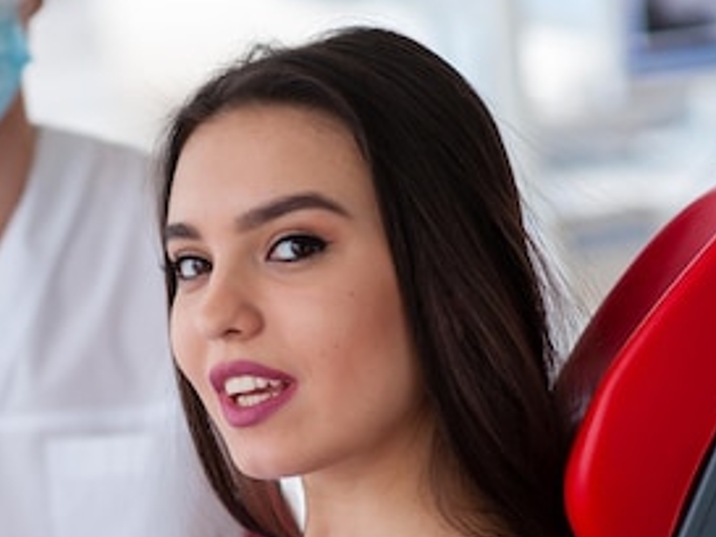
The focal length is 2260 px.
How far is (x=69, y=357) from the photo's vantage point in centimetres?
168

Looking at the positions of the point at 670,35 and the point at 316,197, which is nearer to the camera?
the point at 316,197

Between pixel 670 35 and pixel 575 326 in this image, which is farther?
pixel 670 35

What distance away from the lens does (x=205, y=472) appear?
1.49m

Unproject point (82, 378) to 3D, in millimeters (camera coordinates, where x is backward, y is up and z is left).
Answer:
(-1679, -82, 206)

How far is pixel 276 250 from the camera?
128 cm

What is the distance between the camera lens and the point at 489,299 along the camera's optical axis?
4.17 ft

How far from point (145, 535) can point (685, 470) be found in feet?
1.80

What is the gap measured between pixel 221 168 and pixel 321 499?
21cm

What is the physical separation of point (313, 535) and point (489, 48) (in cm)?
173

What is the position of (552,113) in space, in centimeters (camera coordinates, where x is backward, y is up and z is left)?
(-365, 25, -31)

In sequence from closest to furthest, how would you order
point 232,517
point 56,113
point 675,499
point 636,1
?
1. point 675,499
2. point 232,517
3. point 636,1
4. point 56,113

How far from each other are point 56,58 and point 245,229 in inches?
102

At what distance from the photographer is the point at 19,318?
169 cm

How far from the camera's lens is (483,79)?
3.00 meters

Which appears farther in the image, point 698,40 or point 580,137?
point 580,137

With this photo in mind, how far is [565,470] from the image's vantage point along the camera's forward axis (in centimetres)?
129

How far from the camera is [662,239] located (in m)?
1.36

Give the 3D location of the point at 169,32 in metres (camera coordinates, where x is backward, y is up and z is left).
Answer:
(-3.29, 0.35, 0.28)

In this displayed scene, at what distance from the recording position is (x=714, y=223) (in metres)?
1.29

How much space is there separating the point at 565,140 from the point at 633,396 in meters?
2.49

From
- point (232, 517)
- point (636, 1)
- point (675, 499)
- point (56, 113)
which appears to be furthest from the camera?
point (56, 113)

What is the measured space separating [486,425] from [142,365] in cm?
48
